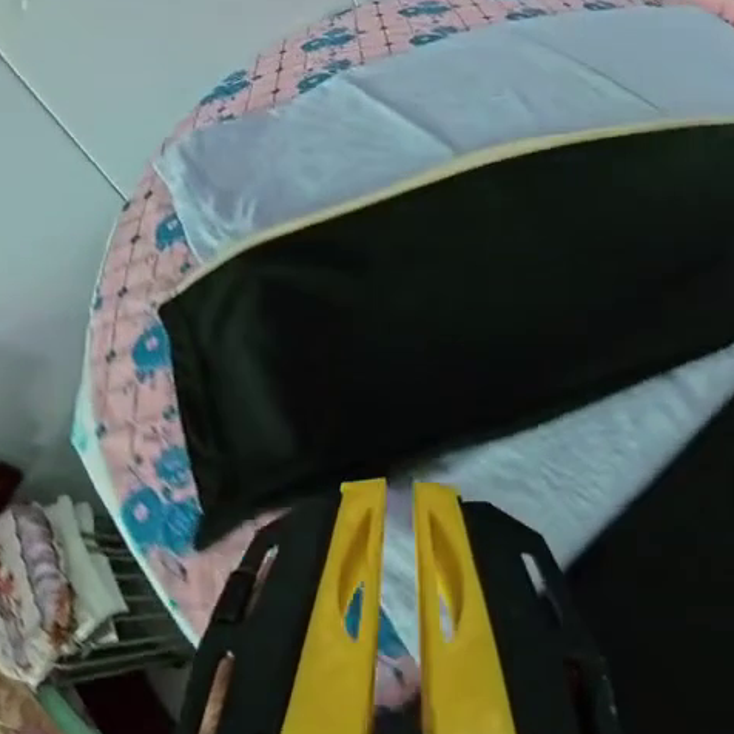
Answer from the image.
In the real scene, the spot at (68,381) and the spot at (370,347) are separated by 98.1 cm, point to point.
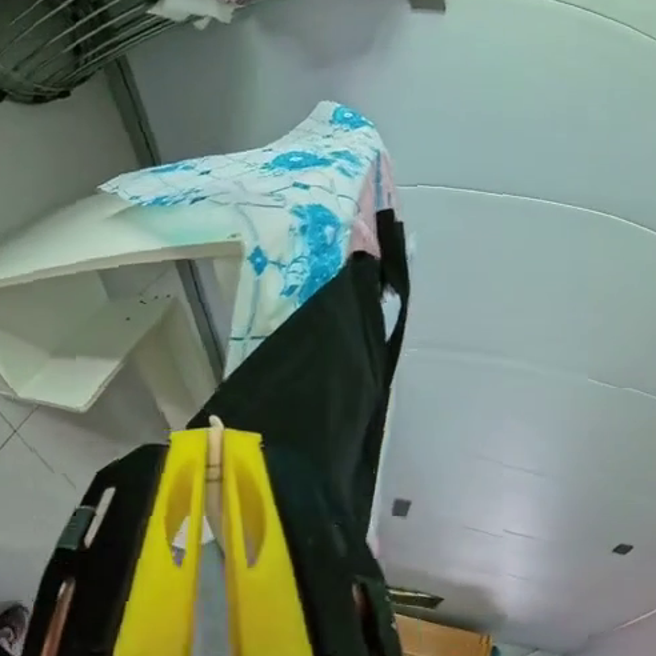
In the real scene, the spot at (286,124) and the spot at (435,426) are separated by 135.7 cm, point to point.
